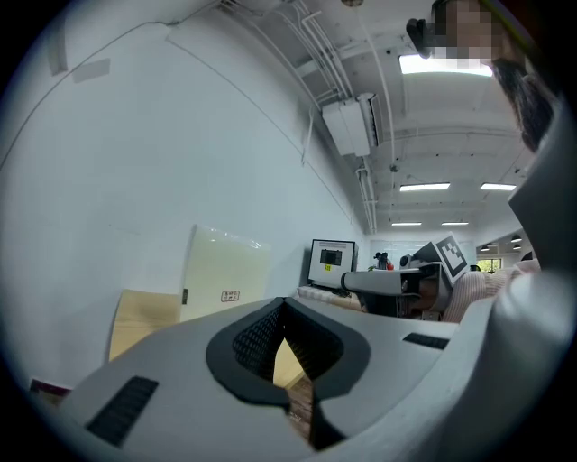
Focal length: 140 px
Relative to the camera, is pixel <201, 179> farther off than the folder @ <226, 275>? Answer yes or no.
Answer:
yes
Give me the direct distance from pixel <201, 179> to the folder @ <226, 275>. [cm]
Answer:
around 54.8 centimeters
Pixel <364, 248> is how far from pixel <378, 197> (cm)?
Answer:
around 216.6 centimeters
Could you estimate how far pixel <172, 157> is from the camera (cm)?
Answer:
around 45.9 centimeters
Give me the range from the camera to pixel <407, 243>. [cm]
Answer:
around 442.3 centimeters
What's the camera depth reading for pixel <178, 263> (cm)?
Answer:
around 51.9 centimeters
In this image, is pixel <288, 207> over 60 centimeters away from the camera? Answer yes or no.
Answer:
yes
